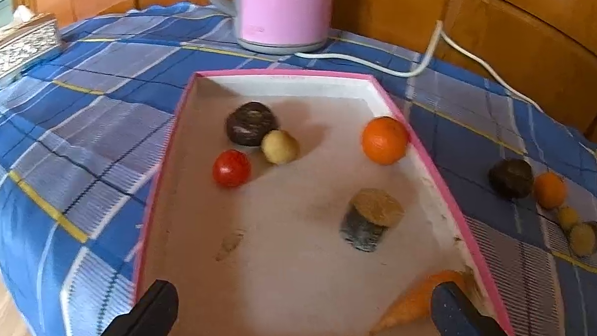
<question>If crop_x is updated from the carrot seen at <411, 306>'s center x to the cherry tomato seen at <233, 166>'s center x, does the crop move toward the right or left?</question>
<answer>left</answer>
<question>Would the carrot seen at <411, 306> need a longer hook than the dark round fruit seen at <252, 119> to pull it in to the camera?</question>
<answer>no</answer>
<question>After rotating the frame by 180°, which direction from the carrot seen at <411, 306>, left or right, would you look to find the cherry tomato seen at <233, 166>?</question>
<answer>right</answer>
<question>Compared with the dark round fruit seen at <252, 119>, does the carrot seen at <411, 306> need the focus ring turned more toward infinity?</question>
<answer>no</answer>
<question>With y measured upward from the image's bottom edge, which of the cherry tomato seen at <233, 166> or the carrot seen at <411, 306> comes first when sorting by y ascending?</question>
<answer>the carrot</answer>
